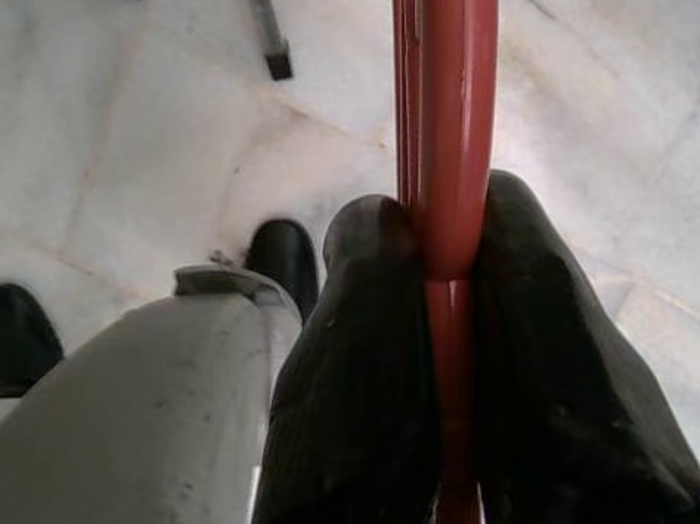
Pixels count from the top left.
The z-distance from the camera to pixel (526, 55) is 23.9 in.
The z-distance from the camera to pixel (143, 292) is 25.3 in.
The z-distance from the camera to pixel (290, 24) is 23.5 in.
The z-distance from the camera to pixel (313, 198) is 24.6 in.
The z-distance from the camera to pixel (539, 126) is 24.4 in.
